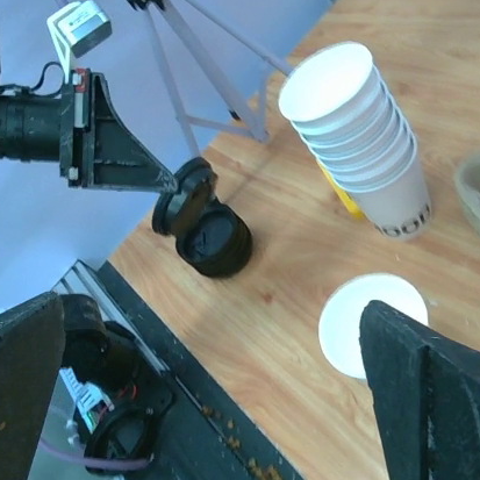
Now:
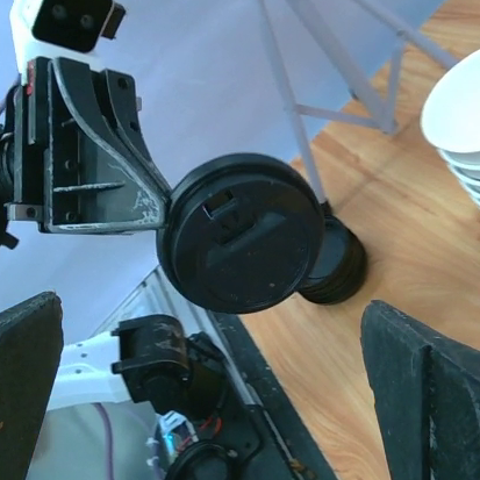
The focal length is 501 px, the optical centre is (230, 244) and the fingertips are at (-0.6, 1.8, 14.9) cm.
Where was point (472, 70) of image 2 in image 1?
[309, 69]
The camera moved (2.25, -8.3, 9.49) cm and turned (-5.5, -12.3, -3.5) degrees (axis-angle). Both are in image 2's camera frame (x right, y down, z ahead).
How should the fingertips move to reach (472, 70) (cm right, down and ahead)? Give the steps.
In image 1: (309, 69)
Lens distortion: small
Corrected for the turn = (309, 69) rotated by (5.5, 12.3, 3.5) degrees = (444, 9)
Shift in y = 9 − 70 = -61 px
Pixels from centre = 9 − 244 = -235 px
Depth = (focal length × move down − pixels from centre × move ahead) ÷ shift = (501 × (-8.3) − (-235) × 9.49) ÷ (-61) = (-4158.3 − (-2230.15)) ÷ (-61) = -1928.15 ÷ (-61) = 31.6 cm
Right of the camera ≈ 15.4 cm
Down from the camera ≈ -11.1 cm
Offset = (right, down, depth) − fingertips = (15.4, -11.1, 31.6) − (-0.6, 1.8, 14.9) = (16.0, -12.9, 16.7) cm
Between the fingers? no
